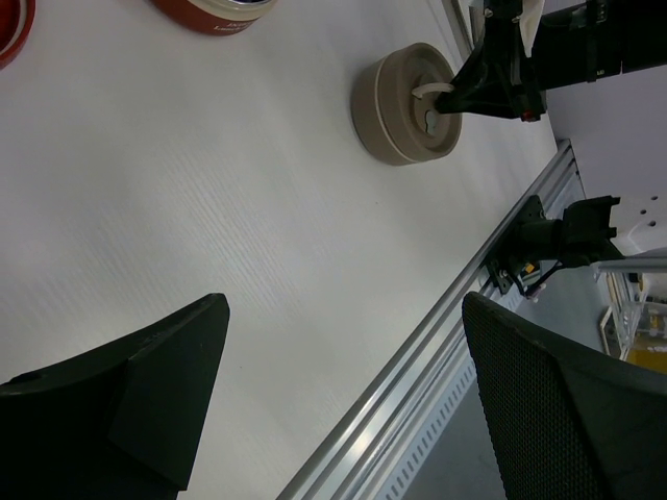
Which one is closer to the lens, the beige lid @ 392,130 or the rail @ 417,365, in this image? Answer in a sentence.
Comparing the beige lid @ 392,130 and the rail @ 417,365, the smaller distance from the camera belongs to the beige lid.

